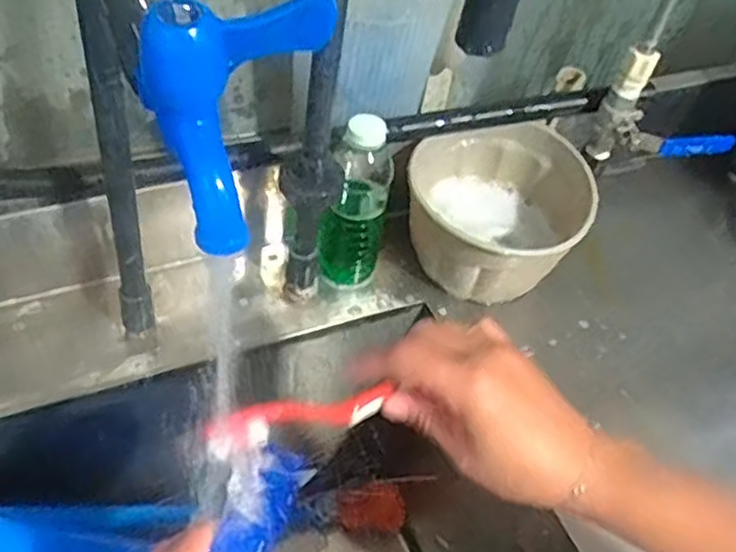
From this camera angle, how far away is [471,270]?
654 mm

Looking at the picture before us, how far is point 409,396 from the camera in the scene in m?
0.41

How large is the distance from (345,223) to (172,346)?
18.6 cm

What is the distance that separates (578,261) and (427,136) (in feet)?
0.65

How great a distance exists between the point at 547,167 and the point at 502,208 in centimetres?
5.9

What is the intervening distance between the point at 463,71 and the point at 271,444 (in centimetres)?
55.0

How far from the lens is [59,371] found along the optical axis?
61.5cm

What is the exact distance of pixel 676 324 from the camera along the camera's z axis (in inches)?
28.21

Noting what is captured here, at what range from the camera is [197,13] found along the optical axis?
0.794 feet

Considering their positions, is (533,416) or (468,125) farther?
(468,125)

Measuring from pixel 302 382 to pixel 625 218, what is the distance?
41.6cm

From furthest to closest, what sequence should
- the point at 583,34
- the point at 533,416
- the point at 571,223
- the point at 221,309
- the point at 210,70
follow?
the point at 583,34, the point at 571,223, the point at 221,309, the point at 533,416, the point at 210,70

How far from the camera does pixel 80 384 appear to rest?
59.5 centimetres

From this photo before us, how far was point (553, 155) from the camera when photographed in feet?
2.35

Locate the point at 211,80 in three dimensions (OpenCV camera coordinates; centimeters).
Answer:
(-5.5, -6.8, 25.4)

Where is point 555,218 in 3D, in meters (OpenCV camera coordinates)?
(0.188, -0.058, 0.741)

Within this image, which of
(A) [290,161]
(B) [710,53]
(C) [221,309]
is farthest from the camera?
(B) [710,53]

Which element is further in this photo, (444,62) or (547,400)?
(444,62)

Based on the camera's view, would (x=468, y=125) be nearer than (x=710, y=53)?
Yes

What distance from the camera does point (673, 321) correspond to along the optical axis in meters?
0.72

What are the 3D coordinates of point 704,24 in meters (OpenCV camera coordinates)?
(0.417, -0.312, 0.925)

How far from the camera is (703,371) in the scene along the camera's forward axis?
683 mm

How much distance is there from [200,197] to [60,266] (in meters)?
0.43
